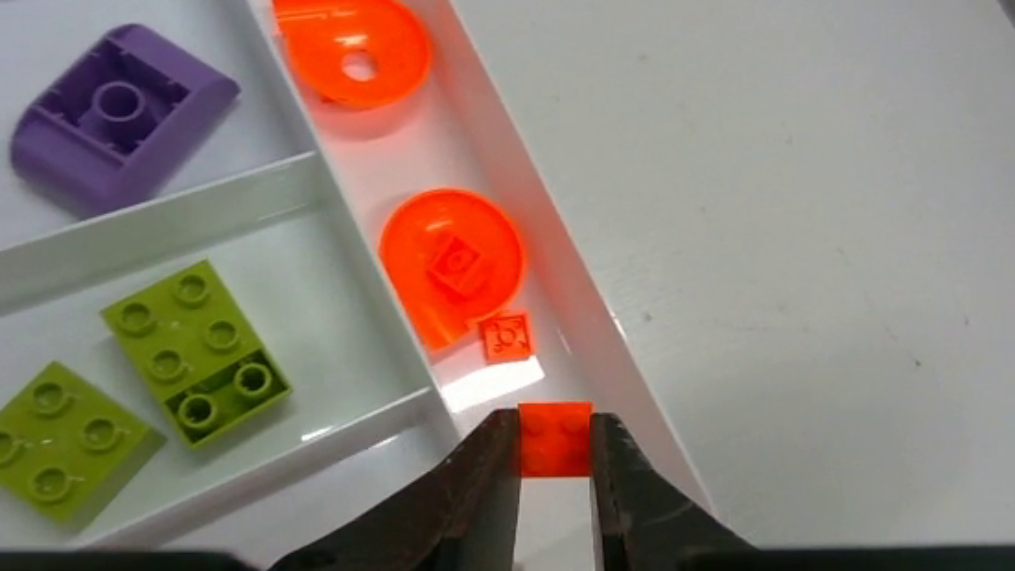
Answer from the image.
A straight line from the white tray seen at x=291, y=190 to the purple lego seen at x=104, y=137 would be 55 millimeters long.
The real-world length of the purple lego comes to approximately 60 millimeters.
